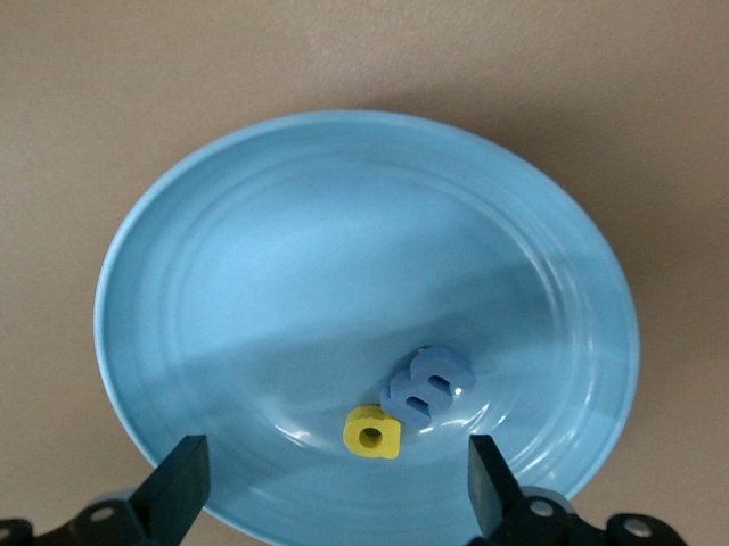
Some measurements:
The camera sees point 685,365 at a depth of 180 millimeters.
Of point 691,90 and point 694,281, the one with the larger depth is point 694,281.
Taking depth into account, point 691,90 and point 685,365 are 107 millimeters apart.
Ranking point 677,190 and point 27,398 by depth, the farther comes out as point 27,398.
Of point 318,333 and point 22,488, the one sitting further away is point 22,488.
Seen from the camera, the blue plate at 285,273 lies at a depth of 170 millimeters.
